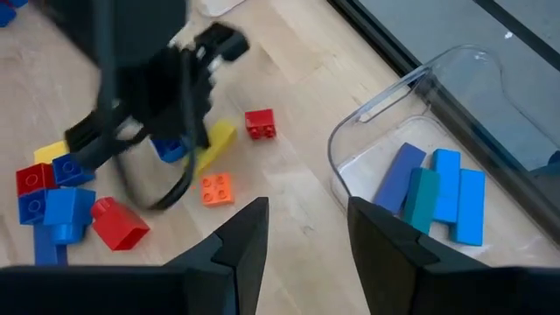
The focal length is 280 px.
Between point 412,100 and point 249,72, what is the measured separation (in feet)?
0.669

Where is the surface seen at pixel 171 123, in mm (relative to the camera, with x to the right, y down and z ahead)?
(-86, -27, 219)

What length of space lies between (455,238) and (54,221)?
0.409 meters

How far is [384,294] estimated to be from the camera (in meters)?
0.075

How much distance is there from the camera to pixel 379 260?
0.078m

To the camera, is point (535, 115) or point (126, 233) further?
point (535, 115)

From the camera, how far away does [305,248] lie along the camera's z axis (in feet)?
0.981

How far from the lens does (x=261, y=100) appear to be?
13.90 inches

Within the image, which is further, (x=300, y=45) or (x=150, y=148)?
(x=300, y=45)

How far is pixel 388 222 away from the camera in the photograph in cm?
8.1

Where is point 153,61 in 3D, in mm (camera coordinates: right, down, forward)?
(-97, -73, 213)

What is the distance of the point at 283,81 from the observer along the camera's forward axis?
1.176 ft

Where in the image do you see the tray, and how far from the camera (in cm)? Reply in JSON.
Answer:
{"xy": [490, 97], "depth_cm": 31.8}

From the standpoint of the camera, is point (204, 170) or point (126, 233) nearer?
point (126, 233)

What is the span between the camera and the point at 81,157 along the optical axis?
234 millimetres

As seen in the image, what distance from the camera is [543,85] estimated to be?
34.4cm

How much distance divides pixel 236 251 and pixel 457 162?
0.301m

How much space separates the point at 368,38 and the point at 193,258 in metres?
0.370
